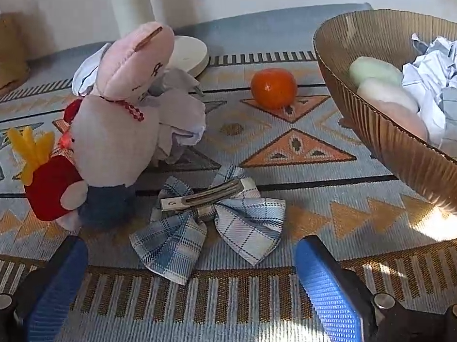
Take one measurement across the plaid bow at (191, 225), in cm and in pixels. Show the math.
Actual size ≈ 8.7 cm
Opposite edges: (131, 242), (284, 201)
Size in the image = √((284 − 131)² + (242 − 201)²) = 158 px
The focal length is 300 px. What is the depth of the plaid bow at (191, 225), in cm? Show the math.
Depth = focal length × actual size ÷ size in the image = 300 × 8.7 ÷ 158 = 16.5 cm
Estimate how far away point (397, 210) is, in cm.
15.4
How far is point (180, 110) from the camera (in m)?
0.199
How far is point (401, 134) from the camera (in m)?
0.106
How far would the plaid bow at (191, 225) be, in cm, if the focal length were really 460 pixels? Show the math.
Depth = focal length × actual size ÷ size in the image = 460 × 8.7 ÷ 158 = 25.3 cm
